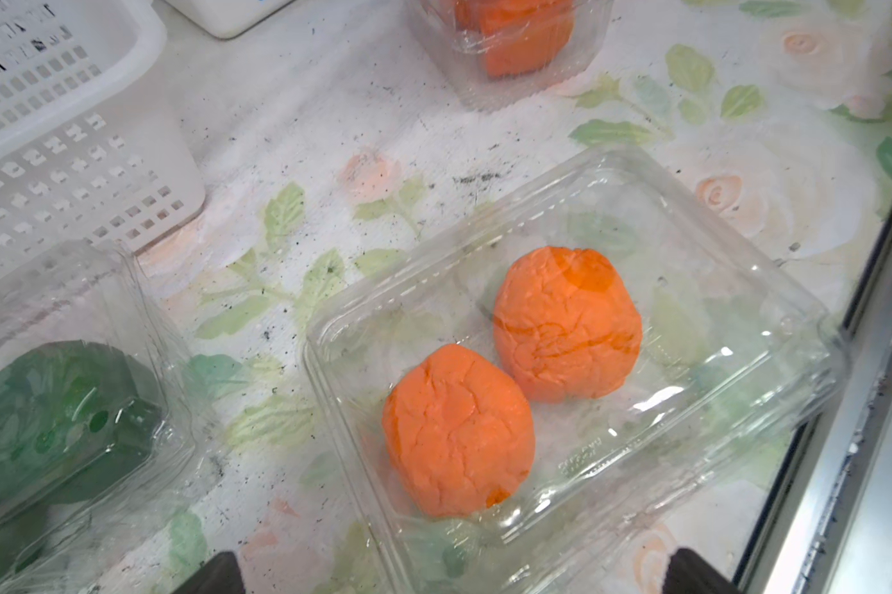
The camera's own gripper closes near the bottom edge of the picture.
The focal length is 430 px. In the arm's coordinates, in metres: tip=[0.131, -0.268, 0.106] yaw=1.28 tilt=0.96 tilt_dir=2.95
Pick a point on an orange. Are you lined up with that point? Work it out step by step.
Orange: pixel (456, 414)
Where the gripper would land, going straight down: (491, 576)
Error right in the image ≈ -0.009 m
Error up in the image ≈ 0.055 m
Image right, in the arm's axes = (cos(yaw), sin(yaw)) = (cos(1.28), sin(1.28)) = (0.287, 0.958)
Image up, in the arm's axes = (-sin(yaw), cos(yaw)) = (-0.958, 0.287)
Move = error right · image right + error up · image up = -0.009 · (0.287, 0.958) + 0.055 · (-0.958, 0.287) = (-0.055, 0.007) m
Target = tip + move = (0.131, -0.268) + (-0.055, 0.007) = (0.076, -0.261) m
Distance to move = √((-0.055)² + 0.007²) = 0.055 m
Lined up (within 0.02 m)? 0.055 ≥ 0.02, so no
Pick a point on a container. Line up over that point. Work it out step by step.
Container: pixel (743, 360)
Where the gripper would land, going straight down: (491, 576)
Error right in the image ≈ 0.124 m
Error up in the image ≈ 0.086 m
Image right, in the arm's axes = (cos(yaw), sin(yaw)) = (cos(1.28), sin(1.28)) = (0.287, 0.958)
Image up, in the arm's axes = (-sin(yaw), cos(yaw)) = (-0.958, 0.287)
Move = error right · image right + error up · image up = 0.124 · (0.287, 0.958) + 0.086 · (-0.958, 0.287) = (-0.047, 0.143) m
Target = tip + move = (0.131, -0.268) + (-0.047, 0.143) = (0.084, -0.125) m
Distance to move = √((-0.047)² + 0.143²) = 0.151 m
Already lined up (within 0.02 m)? 0.151 ≥ 0.02, so no
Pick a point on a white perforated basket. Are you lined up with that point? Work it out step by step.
White perforated basket: pixel (20, 147)
Where the gripper would land, going straight down: (491, 576)
Error right in the image ≈ -0.192 m
Error up in the image ≈ 0.156 m
Image right, in the arm's axes = (cos(yaw), sin(yaw)) = (cos(1.28), sin(1.28)) = (0.287, 0.958)
Image up, in the arm's axes = (-sin(yaw), cos(yaw)) = (-0.958, 0.287)
Move = error right · image right + error up · image up = -0.192 · (0.287, 0.958) + 0.156 · (-0.958, 0.287) = (-0.205, -0.139) m
Target = tip + move = (0.131, -0.268) + (-0.205, -0.139) = (-0.074, -0.407) m
Distance to move = √((-0.205)² + (-0.139)²) = 0.248 m
Lined up (within 0.02 m)? 0.248 ≥ 0.02, so no
